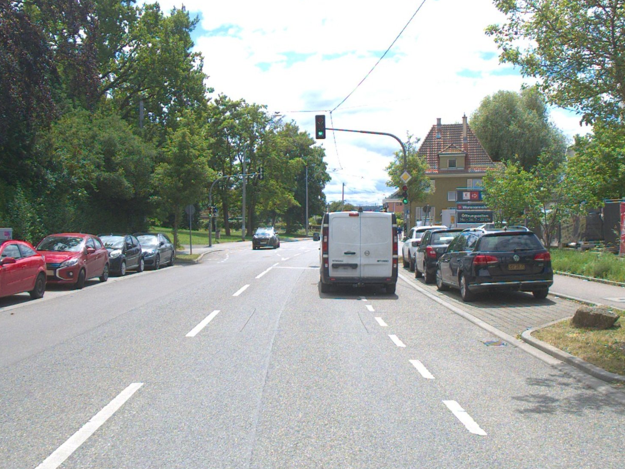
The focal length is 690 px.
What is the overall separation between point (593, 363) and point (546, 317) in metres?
4.25

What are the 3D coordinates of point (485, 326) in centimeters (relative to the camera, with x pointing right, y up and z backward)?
(280, -142, -1125)

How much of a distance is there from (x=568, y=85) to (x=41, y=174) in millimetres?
23733

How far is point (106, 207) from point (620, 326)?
1150 inches

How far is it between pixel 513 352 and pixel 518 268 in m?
5.46

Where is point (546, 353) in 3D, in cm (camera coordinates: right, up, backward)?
(291, -142, -865)

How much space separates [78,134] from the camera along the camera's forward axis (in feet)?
108

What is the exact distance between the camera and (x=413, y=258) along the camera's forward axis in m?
25.1

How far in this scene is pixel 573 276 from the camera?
19.2 meters

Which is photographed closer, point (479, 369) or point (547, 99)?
point (479, 369)

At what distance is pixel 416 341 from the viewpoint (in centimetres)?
985

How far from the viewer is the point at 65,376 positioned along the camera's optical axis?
711 cm

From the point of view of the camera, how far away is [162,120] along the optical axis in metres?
43.6

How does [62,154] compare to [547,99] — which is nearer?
[547,99]

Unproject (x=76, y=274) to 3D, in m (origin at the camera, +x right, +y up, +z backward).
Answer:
(-6.64, -1.08, -19.28)

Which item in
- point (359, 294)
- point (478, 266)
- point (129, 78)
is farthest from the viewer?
point (129, 78)

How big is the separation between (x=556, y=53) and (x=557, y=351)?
3.50 m

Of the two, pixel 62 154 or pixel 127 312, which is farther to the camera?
pixel 62 154

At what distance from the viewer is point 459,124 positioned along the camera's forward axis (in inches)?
3077

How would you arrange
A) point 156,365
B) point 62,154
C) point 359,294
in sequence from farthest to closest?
point 62,154 → point 359,294 → point 156,365

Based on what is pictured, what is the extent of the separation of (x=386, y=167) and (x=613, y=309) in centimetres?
2266

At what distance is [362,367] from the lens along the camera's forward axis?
25.9ft

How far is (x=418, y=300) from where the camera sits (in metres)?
15.4
